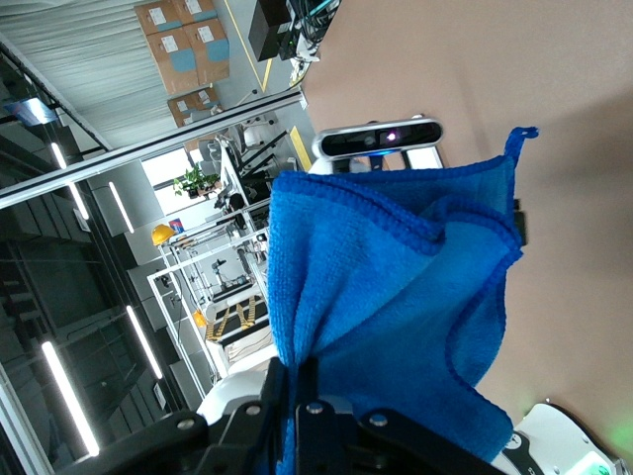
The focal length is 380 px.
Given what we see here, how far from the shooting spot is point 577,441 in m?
0.681

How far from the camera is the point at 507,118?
0.574m

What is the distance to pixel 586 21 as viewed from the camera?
42.5cm

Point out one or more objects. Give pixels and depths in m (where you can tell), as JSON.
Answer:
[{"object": "cloth", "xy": [396, 288], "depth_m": 0.150}, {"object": "loop tag", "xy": [524, 132]}]

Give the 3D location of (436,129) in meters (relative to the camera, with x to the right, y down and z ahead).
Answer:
(0.122, -0.114, 0.395)

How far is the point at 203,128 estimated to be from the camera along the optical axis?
5.346 feet

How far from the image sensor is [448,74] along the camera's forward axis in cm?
65.1

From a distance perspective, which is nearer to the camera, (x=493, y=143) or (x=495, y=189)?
(x=495, y=189)

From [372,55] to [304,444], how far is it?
0.880 m

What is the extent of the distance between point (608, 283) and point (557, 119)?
9.38 inches

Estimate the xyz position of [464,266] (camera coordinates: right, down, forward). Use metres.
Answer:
(0.059, 0.011, 0.156)

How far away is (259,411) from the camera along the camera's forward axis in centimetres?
11.6

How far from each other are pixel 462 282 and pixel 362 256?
4.5 centimetres

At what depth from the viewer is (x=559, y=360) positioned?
0.674 m

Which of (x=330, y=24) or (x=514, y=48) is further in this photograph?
(x=330, y=24)

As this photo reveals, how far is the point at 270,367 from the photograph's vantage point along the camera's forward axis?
150 millimetres

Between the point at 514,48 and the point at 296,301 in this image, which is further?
the point at 514,48

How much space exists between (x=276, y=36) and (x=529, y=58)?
2.728ft
